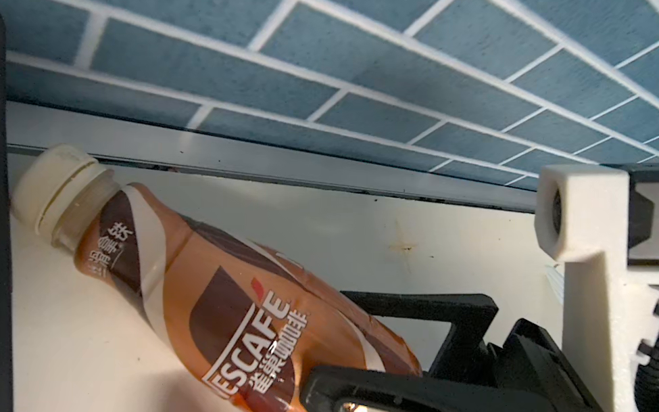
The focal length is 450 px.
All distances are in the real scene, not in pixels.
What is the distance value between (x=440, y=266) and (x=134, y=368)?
215 millimetres

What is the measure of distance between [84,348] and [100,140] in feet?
0.316

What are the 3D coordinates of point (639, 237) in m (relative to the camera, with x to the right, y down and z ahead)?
(0.103, 0.010, 0.149)

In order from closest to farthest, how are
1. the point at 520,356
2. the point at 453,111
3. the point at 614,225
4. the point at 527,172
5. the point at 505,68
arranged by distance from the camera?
1. the point at 614,225
2. the point at 520,356
3. the point at 505,68
4. the point at 453,111
5. the point at 527,172

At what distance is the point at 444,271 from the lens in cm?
32.6

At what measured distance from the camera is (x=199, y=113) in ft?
0.832

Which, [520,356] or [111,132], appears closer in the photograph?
[520,356]

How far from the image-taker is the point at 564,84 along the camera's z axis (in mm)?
300

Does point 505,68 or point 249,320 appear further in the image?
point 505,68

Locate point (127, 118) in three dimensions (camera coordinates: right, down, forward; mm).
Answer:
(-108, -43, 244)

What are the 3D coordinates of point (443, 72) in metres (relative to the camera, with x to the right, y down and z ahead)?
(0.066, -0.071, 0.263)

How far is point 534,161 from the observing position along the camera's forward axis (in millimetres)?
426

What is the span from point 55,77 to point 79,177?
0.225 feet

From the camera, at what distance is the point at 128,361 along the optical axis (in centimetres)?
18.1

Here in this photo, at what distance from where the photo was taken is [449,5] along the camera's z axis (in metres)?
0.211

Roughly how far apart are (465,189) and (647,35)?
181mm

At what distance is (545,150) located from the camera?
406 millimetres

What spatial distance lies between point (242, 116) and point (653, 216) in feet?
0.664

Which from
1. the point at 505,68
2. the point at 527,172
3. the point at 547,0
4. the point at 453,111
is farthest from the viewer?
the point at 527,172

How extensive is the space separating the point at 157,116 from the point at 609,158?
0.440m

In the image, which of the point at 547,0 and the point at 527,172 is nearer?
the point at 547,0

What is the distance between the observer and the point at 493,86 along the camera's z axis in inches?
11.25

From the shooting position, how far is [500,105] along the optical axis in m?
0.310
